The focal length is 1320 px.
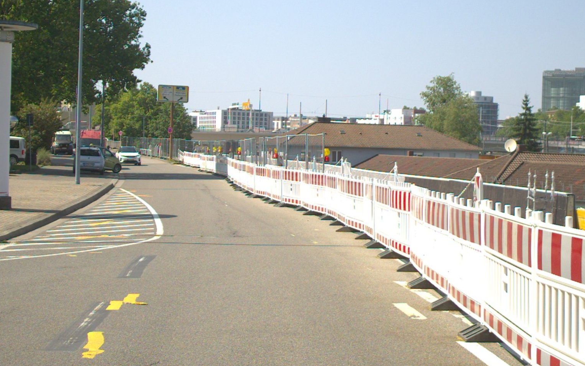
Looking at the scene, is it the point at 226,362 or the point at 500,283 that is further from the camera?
the point at 500,283

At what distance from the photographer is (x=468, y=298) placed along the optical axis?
1161 centimetres

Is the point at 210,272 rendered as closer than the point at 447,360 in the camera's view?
No

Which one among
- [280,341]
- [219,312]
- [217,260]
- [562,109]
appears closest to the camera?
[562,109]

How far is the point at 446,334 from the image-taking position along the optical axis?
11.0 m

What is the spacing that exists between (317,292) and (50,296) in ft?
9.28

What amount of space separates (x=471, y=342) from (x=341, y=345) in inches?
41.1

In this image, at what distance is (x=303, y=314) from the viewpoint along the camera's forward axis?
1226cm

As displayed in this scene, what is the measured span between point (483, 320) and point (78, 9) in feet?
192

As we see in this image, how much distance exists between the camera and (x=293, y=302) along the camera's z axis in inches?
523

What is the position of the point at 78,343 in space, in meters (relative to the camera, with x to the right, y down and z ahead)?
(-1.67, 1.25, 10.34)

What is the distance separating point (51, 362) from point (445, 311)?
4372mm

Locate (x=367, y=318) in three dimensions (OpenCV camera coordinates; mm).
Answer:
(678, 1212, 11931)

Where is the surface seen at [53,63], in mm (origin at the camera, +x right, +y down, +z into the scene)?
(-12054, -5957, 66460)

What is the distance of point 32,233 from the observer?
2458 cm

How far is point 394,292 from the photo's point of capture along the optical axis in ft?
47.4

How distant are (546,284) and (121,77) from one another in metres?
63.2

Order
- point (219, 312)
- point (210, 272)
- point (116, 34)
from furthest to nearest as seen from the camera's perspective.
point (116, 34) → point (210, 272) → point (219, 312)

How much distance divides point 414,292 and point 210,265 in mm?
4191

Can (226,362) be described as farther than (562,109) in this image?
Yes

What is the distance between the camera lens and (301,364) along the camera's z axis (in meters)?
9.52

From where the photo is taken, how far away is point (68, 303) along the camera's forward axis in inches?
510

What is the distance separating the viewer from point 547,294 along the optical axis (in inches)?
324
